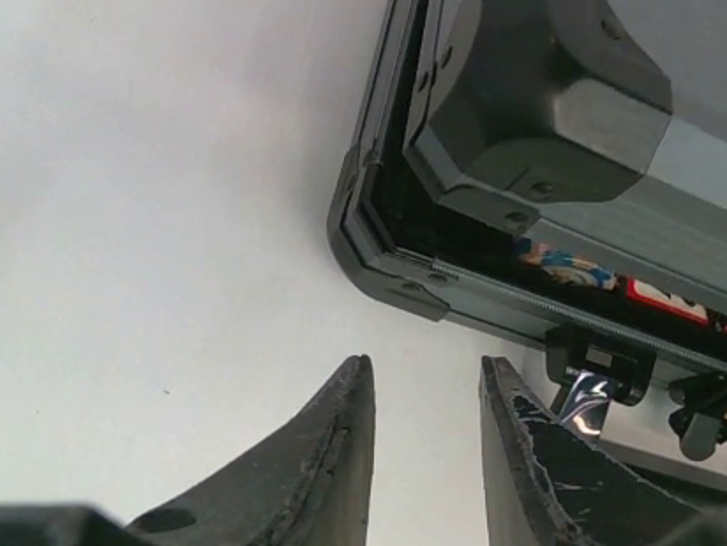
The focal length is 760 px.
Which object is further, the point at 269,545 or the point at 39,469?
the point at 39,469

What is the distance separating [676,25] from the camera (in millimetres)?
194

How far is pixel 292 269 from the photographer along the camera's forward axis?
0.272 metres

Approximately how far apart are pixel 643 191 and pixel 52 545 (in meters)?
0.174

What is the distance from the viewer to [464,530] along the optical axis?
0.265m

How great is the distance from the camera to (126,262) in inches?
9.98

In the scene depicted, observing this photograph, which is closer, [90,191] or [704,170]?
[704,170]

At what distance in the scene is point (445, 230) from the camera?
24.9 centimetres

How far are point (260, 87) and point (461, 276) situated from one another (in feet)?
0.352

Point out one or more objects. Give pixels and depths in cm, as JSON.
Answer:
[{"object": "narrow way", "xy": [424, 370], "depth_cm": 27.8}]

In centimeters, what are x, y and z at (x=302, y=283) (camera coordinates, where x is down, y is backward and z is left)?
(0.4, -27.2, 2.1)

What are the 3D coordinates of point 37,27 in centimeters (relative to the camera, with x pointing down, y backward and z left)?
(-8.3, -26.7, 10.9)

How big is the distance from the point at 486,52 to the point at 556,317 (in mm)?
117

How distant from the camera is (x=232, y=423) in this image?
25.0cm

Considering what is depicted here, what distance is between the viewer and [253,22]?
0.296 m

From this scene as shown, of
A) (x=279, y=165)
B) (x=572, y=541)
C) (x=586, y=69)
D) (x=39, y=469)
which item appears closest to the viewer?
(x=572, y=541)

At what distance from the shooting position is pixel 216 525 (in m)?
0.073

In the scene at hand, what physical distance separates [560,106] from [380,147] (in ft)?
0.280
